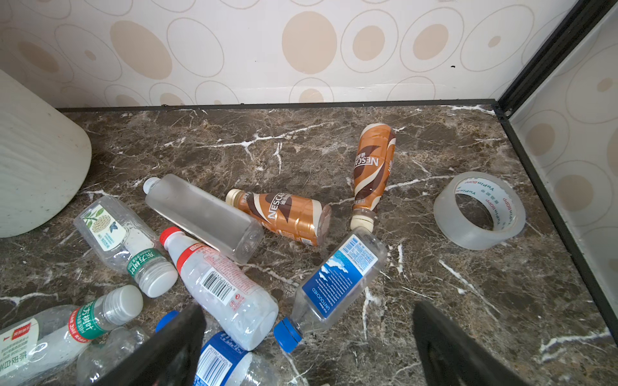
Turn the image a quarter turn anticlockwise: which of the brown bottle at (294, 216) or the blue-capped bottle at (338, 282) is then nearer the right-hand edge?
the blue-capped bottle
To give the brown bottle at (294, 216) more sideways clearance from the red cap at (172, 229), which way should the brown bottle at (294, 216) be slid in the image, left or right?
right
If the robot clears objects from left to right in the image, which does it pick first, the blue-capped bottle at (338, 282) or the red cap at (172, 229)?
the red cap
